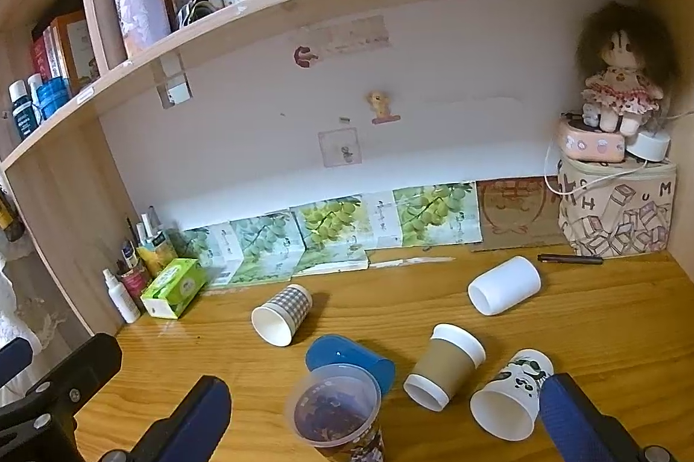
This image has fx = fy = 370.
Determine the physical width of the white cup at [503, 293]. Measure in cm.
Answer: 6.1 cm or so.
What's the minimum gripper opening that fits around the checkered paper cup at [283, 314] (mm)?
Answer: roughly 62 mm
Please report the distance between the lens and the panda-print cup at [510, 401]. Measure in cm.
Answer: The camera is 33.0 cm from the panda-print cup at [510, 401].
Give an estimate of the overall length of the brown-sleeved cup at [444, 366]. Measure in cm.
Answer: 9.9 cm end to end.
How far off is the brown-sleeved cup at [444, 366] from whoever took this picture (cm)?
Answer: The brown-sleeved cup at [444, 366] sits about 38.9 cm away.
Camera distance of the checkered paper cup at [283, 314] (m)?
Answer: About 0.518 m.
